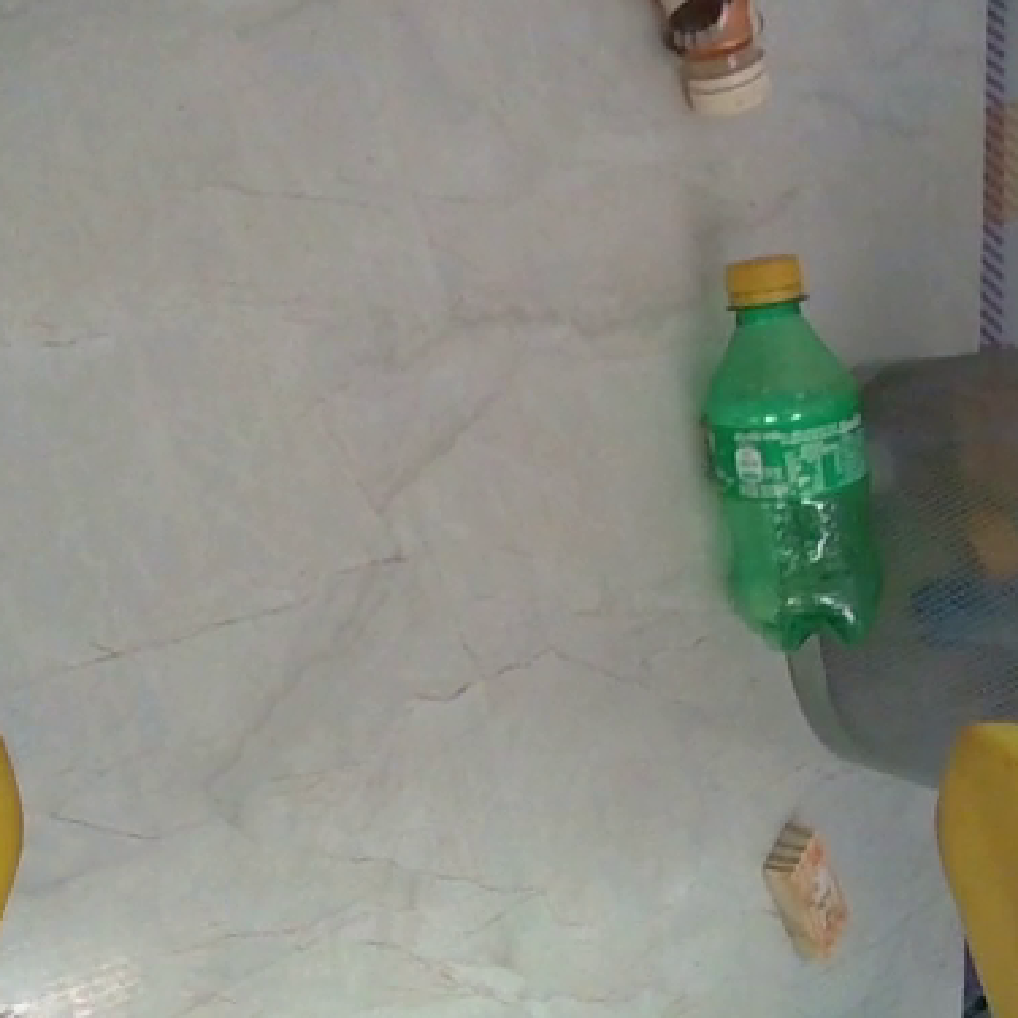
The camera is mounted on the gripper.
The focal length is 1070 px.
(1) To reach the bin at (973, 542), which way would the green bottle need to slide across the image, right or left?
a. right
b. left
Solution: a
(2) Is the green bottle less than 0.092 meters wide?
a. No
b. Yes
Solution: b
